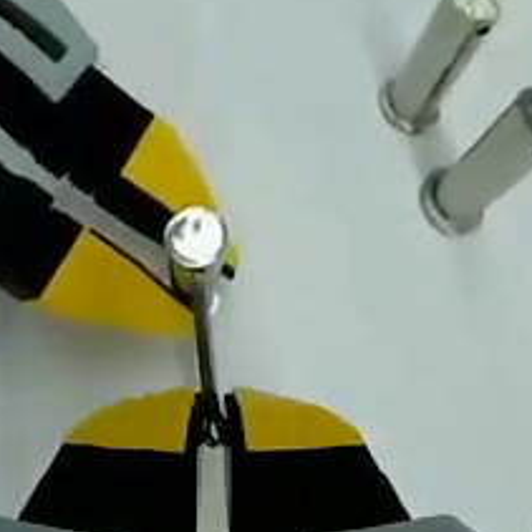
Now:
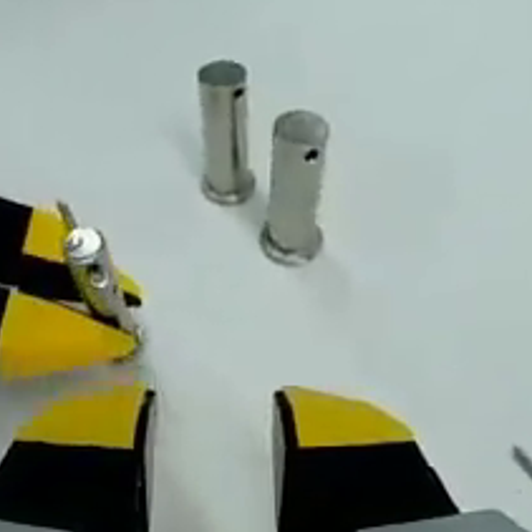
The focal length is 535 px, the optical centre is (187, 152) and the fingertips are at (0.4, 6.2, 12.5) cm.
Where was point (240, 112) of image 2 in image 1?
[471, 48]
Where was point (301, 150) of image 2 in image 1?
out of view
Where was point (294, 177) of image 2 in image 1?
[507, 160]
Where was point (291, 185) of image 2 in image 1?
[496, 164]
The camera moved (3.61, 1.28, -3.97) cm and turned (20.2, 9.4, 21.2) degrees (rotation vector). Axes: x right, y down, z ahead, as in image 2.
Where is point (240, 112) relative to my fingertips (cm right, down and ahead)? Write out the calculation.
Match in image 1: (471, 48)
Lens distortion: too large to triangulate
Depth by eye: about 20.9 cm
Right of the camera = (x - centre x) * depth / focal length = (240 - 187) * 20.9 / 535 = 2.1 cm
Down from the camera = (y - centre y) * depth / focal length = (112 - 152) * 20.9 / 535 = -1.6 cm
From the fingertips = (right, down, depth) - fingertips = (2.1, -1.6, 20.9) - (0.4, 6.2, 12.5) = (1.7, -7.8, 8.4) cm
Would closing now pinch that exact spot? no
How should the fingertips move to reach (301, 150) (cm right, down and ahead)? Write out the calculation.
Match in image 1: out of view, so can't triangulate
Depth by eye: about 17.4 cm
Right of the camera = (x - centre x) * depth / focal length = (301 - 187) * 17.4 / 535 = 3.7 cm
Down from the camera = (y - centre y) * depth / focal length = (150 - 152) * 17.4 / 535 = -0.1 cm
From the fingertips = (right, down, depth) - fingertips = (3.7, -0.1, 17.4) - (0.4, 6.2, 12.5) = (3.3, -6.3, 4.9) cm
Would closing now pinch that exact spot? no
